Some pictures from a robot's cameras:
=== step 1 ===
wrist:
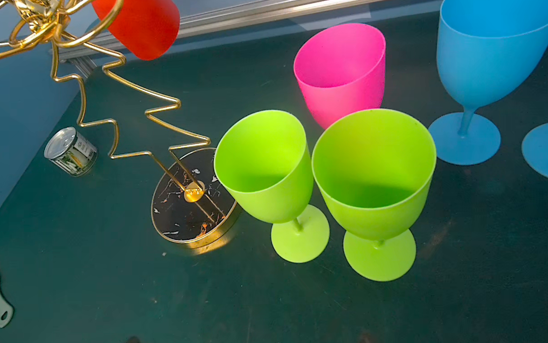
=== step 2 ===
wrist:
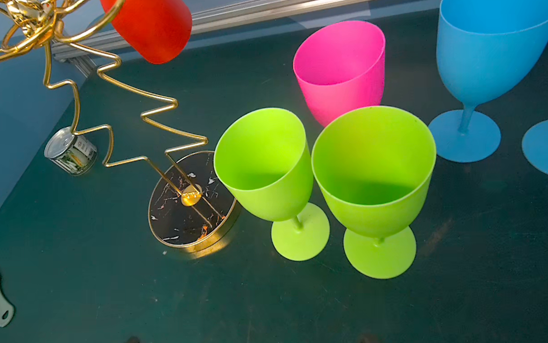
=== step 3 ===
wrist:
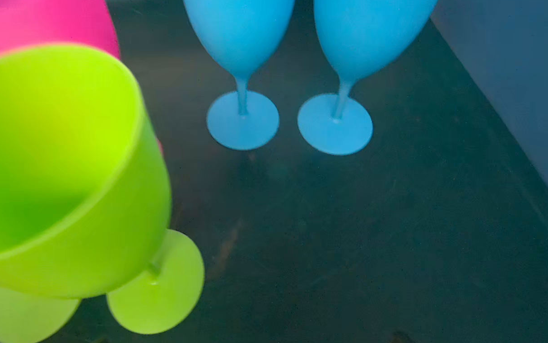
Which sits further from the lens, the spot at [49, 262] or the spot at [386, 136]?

spot at [386, 136]

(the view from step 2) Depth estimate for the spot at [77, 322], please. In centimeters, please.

42.0

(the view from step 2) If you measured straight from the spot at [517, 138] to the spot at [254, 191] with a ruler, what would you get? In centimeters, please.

32.2

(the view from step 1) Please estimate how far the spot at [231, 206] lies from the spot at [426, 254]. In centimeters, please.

23.9

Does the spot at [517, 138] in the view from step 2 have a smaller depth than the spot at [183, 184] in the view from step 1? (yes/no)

Yes.

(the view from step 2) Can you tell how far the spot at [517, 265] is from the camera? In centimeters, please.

31.3

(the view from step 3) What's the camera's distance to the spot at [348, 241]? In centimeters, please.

25.4

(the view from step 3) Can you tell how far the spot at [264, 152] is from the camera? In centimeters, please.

29.4

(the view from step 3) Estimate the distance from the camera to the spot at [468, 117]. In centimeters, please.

33.3

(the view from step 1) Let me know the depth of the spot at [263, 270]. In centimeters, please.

38.2

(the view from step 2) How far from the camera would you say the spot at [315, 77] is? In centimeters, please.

33.8

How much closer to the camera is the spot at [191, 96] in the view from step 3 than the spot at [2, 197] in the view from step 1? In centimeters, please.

35.1

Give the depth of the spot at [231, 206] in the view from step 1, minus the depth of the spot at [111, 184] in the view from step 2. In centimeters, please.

-12.9

